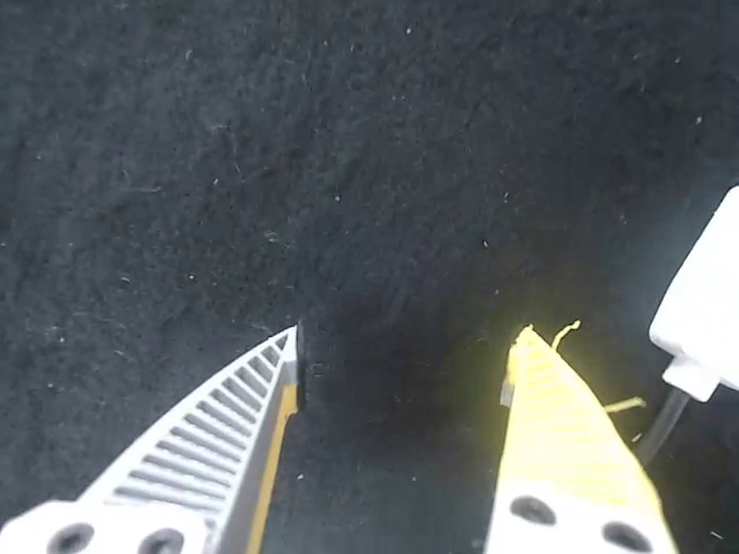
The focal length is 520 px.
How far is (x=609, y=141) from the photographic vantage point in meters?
0.141

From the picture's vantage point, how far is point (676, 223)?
143 mm

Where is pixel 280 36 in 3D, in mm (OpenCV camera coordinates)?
(-20, -61, 137)

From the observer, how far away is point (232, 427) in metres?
0.090

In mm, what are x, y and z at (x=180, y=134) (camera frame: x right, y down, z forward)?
(-46, -35, 137)

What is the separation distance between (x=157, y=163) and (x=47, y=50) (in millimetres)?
40

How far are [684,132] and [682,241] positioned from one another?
0.030 meters

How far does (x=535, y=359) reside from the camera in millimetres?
107

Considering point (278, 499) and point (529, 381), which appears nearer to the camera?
point (529, 381)

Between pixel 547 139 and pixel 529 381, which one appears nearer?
pixel 529 381

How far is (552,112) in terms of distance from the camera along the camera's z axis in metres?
0.140

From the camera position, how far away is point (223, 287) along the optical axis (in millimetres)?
138

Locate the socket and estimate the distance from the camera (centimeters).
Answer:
(704, 300), 12.8 centimeters

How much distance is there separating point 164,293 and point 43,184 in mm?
42

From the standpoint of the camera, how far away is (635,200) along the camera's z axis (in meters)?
0.142

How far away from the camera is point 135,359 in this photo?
13.8cm

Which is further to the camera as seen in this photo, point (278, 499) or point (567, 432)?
point (278, 499)
